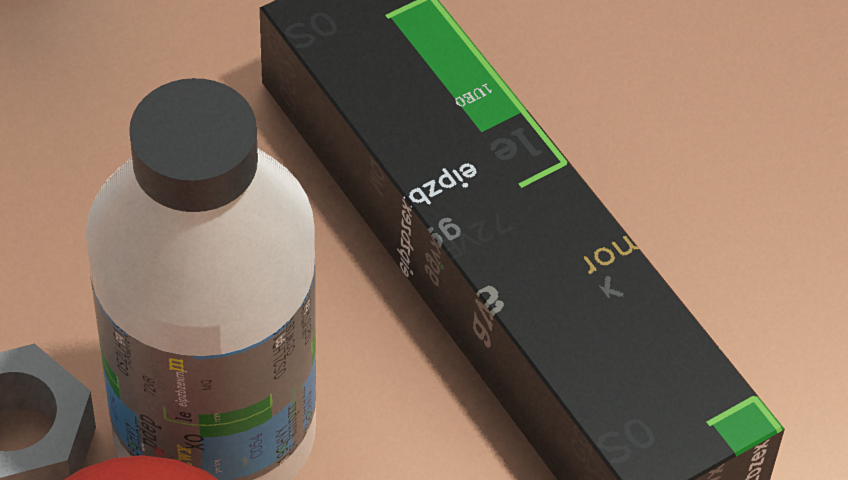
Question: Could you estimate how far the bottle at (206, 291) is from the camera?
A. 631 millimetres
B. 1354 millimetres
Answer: A

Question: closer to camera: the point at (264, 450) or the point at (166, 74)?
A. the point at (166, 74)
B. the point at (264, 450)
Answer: B

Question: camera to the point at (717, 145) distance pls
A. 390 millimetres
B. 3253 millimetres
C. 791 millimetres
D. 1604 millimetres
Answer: C

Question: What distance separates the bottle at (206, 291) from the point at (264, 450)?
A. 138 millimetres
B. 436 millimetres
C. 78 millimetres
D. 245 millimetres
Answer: C

